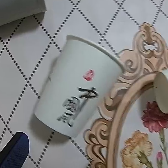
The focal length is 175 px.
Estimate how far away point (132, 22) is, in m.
0.247
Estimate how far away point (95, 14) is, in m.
0.240
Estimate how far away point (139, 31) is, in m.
0.246
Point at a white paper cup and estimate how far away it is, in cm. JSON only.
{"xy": [76, 87], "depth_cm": 15.6}
